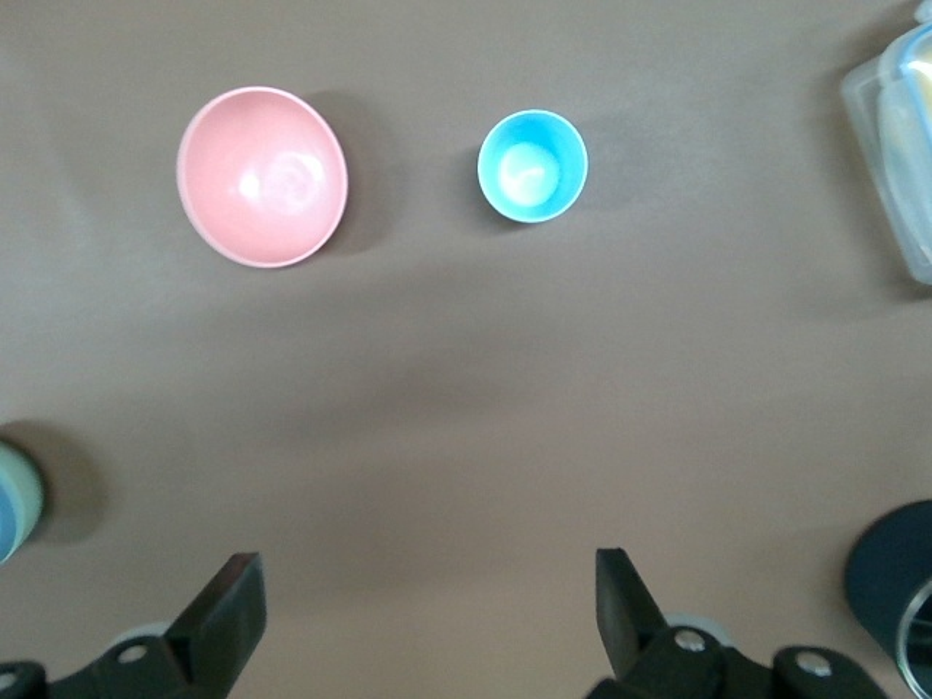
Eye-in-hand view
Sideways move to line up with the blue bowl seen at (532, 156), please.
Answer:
Right 6.6cm.
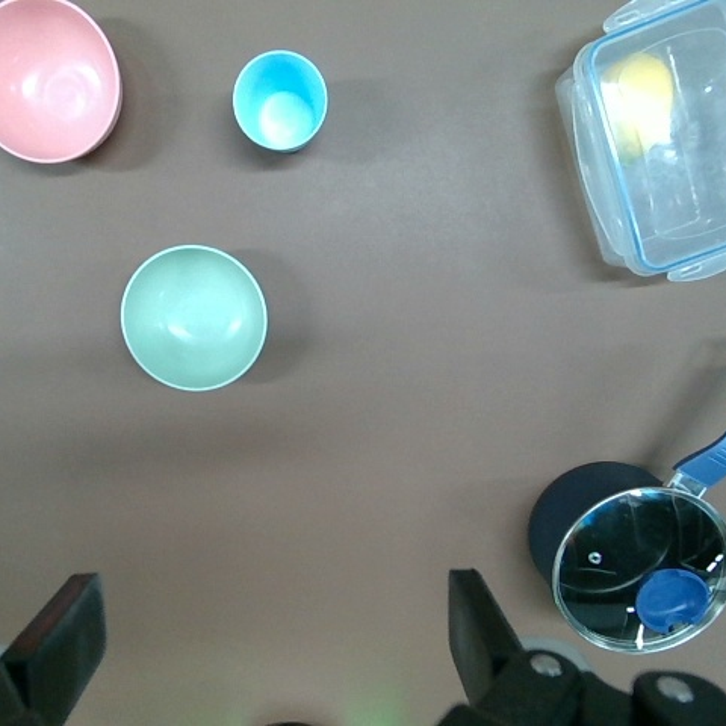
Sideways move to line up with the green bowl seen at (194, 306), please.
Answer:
Left 10.4cm.
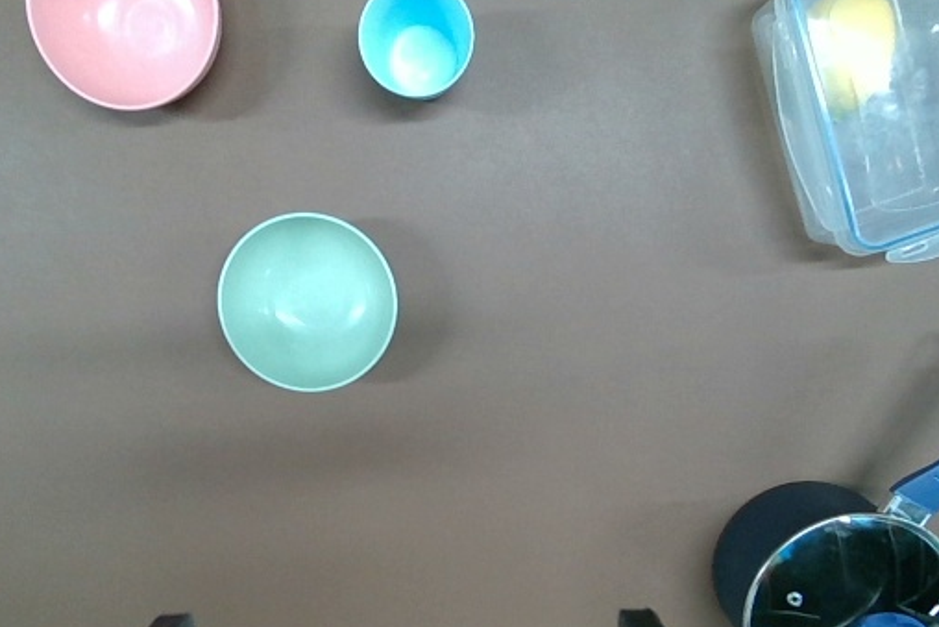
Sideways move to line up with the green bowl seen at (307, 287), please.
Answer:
Left 10.4cm.
